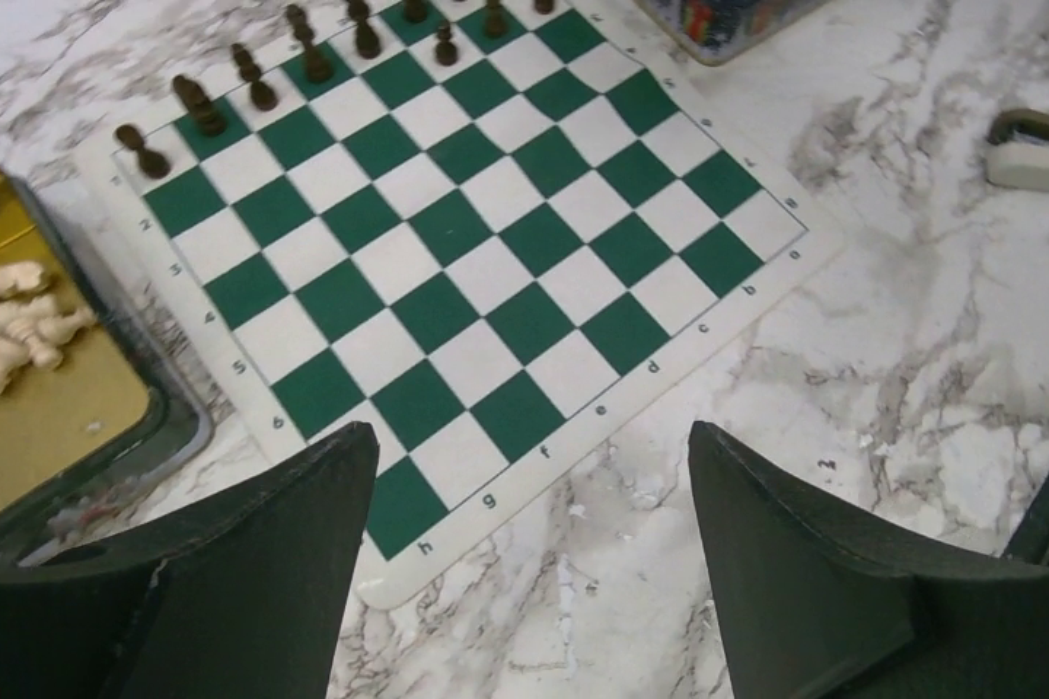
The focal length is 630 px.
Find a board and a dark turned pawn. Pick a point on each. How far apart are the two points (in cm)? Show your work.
Board: pixel (458, 248), depth: about 36.0 cm
Dark turned pawn: pixel (153, 163), depth: about 36.3 cm
Gap in the image plane: about 18.5 cm
Depth gap = 36.3 - 36.0 = 0.3 cm
Distance = sqrt(gap in the image plane^2 + depth gap^2) = sqrt(18.5^2 + 0.3^2) = 18.5 cm
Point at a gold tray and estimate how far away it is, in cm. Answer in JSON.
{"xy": [29, 430], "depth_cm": 31.4}
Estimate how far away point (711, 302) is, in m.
0.355
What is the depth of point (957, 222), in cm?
38.3
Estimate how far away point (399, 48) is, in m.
0.410
